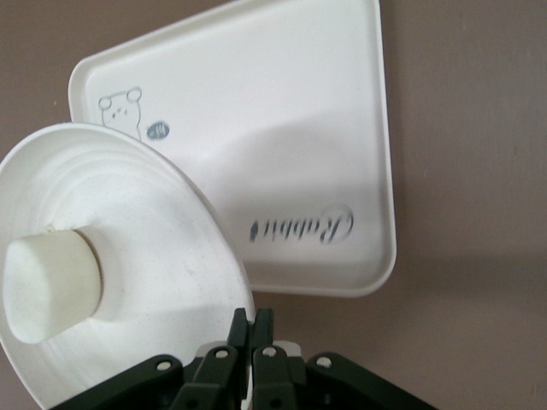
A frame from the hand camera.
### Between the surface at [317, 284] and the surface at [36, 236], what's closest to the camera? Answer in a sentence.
Of the surface at [317, 284] and the surface at [36, 236], the one in front from the camera's view is the surface at [36, 236].

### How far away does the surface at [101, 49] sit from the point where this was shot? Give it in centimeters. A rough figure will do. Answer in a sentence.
The camera is separated from the surface at [101, 49] by 33 cm.

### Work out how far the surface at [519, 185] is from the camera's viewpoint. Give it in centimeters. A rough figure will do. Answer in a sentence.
The surface at [519, 185] appears at a camera distance of 20 cm.

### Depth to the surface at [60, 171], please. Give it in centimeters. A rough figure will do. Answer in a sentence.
From the lens, the surface at [60, 171] is about 19 cm away.

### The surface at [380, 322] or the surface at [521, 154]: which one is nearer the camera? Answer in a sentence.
Weighing the surface at [380, 322] against the surface at [521, 154] for camera distance, the nearer is the surface at [521, 154].

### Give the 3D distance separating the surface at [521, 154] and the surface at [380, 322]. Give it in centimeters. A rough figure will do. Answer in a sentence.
The actual distance between the surface at [521, 154] and the surface at [380, 322] is close to 14 cm.

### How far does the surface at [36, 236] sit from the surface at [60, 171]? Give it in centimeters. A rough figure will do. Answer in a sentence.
Between the surface at [60, 171] and the surface at [36, 236], the distance is 4 cm.

